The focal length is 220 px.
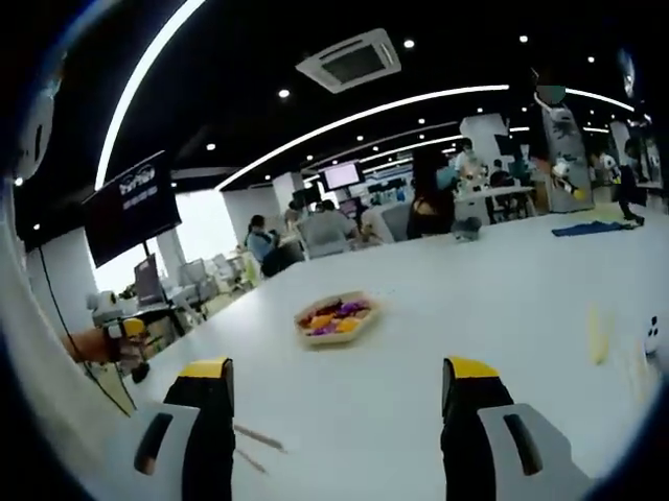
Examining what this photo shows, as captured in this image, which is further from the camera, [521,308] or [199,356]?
[199,356]

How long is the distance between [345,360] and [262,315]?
1.365 feet

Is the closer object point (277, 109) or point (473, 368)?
point (473, 368)

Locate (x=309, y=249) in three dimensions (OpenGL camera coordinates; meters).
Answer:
(-0.292, 0.090, -2.277)

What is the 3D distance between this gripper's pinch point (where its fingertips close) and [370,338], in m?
0.307

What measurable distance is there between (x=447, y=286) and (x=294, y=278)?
0.725 metres

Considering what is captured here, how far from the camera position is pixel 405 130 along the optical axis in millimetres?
4664

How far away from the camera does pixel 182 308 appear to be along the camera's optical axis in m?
2.150

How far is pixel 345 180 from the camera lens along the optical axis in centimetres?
296.7

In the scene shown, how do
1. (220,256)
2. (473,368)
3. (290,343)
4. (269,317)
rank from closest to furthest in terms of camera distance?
(473,368) < (290,343) < (269,317) < (220,256)

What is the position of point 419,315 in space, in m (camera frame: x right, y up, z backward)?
(0.171, -0.120, -0.432)

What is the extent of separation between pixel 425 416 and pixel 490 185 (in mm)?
4160

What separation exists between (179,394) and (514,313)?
0.465 meters

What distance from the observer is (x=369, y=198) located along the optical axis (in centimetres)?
465.3

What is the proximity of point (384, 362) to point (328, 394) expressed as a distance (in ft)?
0.343

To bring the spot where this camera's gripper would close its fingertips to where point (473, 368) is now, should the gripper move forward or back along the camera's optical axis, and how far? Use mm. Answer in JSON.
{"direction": "back", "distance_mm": 49}

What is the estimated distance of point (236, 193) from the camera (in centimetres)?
518.7

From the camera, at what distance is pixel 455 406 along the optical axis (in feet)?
0.199

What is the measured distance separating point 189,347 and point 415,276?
0.762m

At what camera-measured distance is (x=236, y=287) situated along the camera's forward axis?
4.249 metres

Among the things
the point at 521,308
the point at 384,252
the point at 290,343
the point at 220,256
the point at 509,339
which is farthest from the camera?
the point at 220,256

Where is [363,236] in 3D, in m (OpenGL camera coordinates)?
(0.259, 0.230, -2.277)

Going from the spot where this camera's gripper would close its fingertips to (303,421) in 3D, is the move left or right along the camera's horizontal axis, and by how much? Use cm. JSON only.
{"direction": "left", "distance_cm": 6.0}

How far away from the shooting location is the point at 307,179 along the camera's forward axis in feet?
17.755

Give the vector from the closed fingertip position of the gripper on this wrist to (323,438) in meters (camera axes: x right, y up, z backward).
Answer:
(-0.030, -0.173, -0.083)

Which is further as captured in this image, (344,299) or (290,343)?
(344,299)

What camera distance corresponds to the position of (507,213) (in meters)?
3.101
